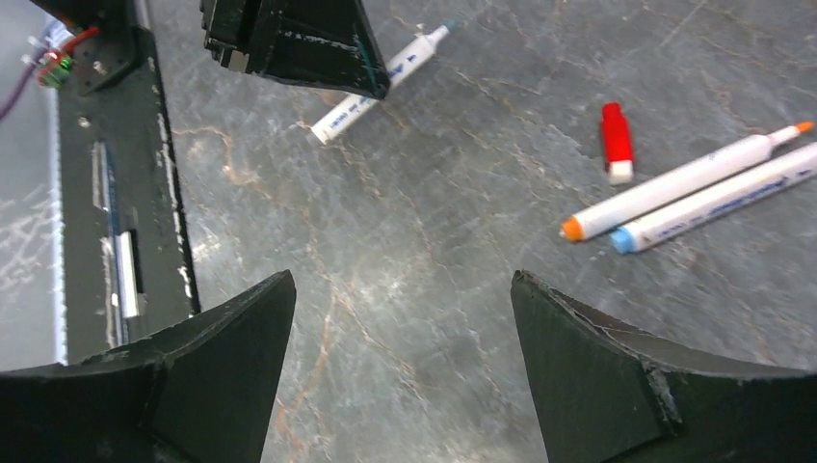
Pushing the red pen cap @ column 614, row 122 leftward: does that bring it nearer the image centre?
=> yes
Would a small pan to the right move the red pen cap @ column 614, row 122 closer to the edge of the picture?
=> no
